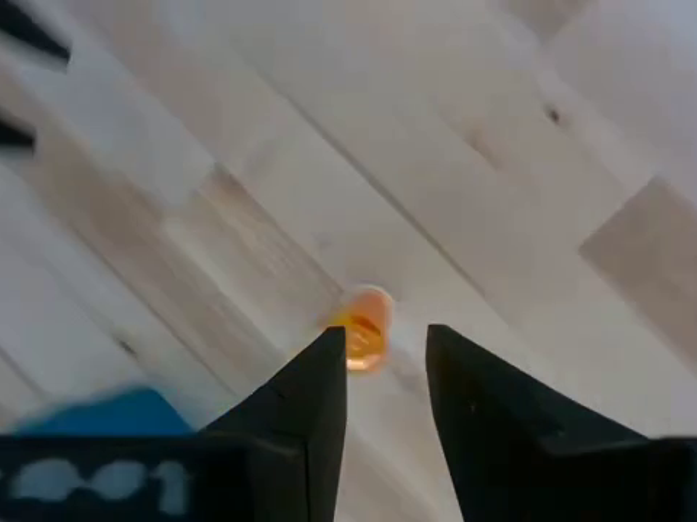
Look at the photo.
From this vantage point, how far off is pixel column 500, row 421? I'd say 2.6 in.
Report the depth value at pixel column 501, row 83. Approximately 8.1 in.
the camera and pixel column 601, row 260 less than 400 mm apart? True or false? True
